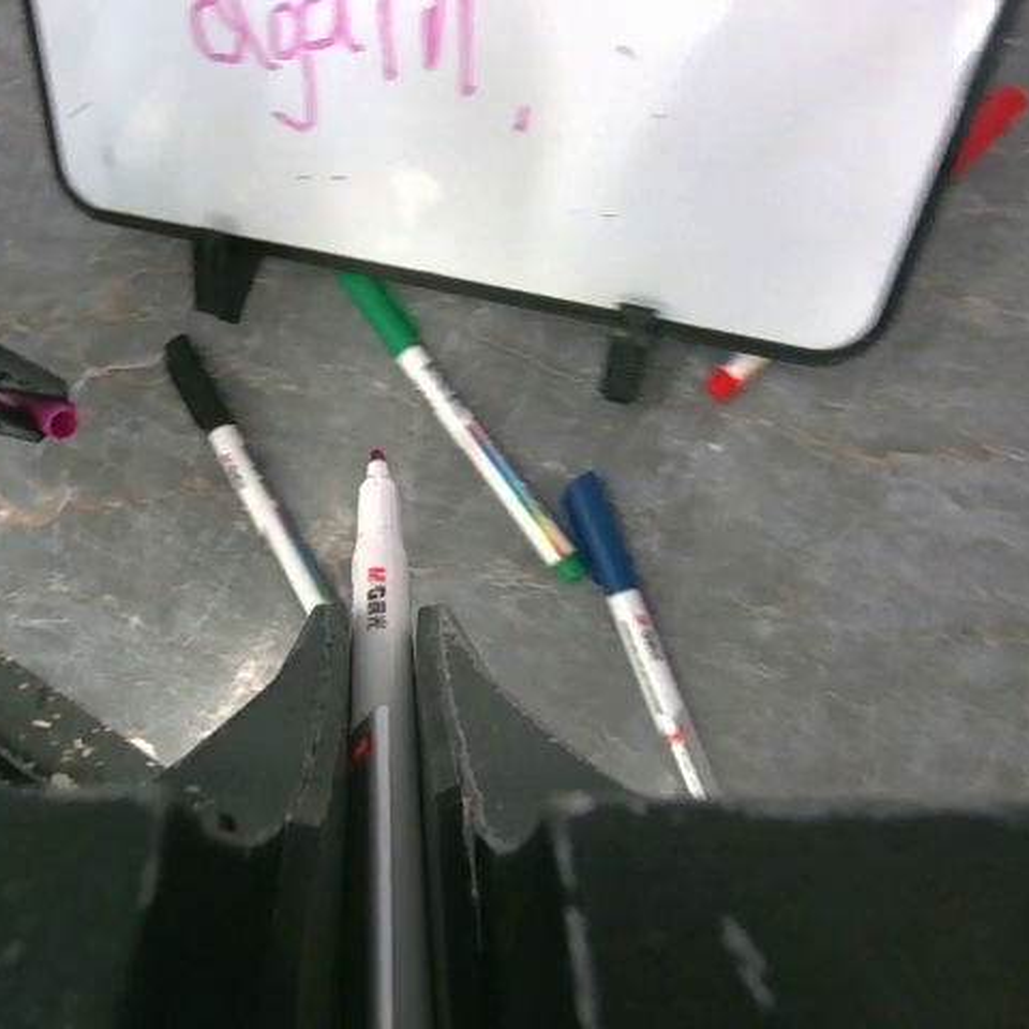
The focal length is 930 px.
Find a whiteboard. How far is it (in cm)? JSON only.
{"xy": [672, 155], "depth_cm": 26.7}
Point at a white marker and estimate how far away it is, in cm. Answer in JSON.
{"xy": [393, 991], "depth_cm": 8.4}
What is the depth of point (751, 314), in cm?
28.5
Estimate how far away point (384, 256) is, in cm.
32.0
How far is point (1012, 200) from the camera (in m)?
0.306
